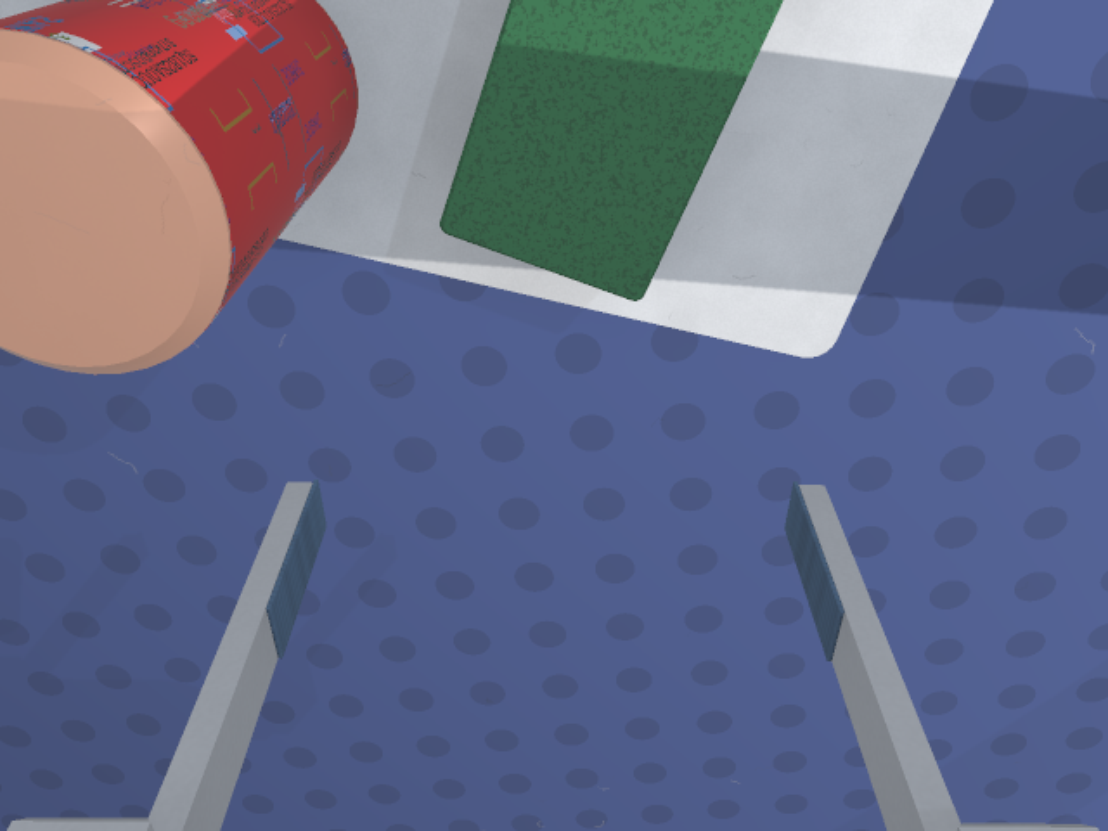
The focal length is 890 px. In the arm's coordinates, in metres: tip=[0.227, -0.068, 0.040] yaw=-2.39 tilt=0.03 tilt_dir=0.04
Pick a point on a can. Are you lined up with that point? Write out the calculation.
Can: pixel (154, 165)
Going straight down, the gripper lands at: (565, 244)
Gap right in the image ≈ -0.071 m
Gap up in the image ≈ 0.047 m
Image right, in the arm's axes = (cos(yaw), sin(yaw)) = (cos(-2.39), sin(-2.39)) = (-0.731, -0.683)
Image up, in the arm's axes = (-sin(yaw), cos(yaw)) = (0.683, -0.731)
Move = gap right × image right + gap up × image up = -0.071 × (-0.731, -0.683) + 0.047 × (0.683, -0.731) = (0.084, 0.014) m
New position = tip + move = (0.227, -0.068) + (0.084, 0.014) = (0.311, -0.054) m
Distance to move = √(0.084² + 0.014²) = 0.085 m
Lined up (within 0.02 m)? 0.085 ≥ 0.02, so no
